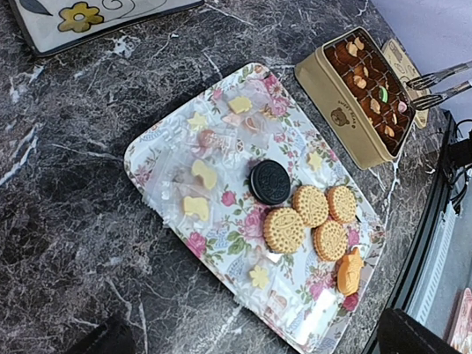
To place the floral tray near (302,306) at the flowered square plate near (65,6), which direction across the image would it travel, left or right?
left
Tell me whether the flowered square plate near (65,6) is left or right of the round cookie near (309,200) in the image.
left
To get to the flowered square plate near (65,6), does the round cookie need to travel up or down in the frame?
up
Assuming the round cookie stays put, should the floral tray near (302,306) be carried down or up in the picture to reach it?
up
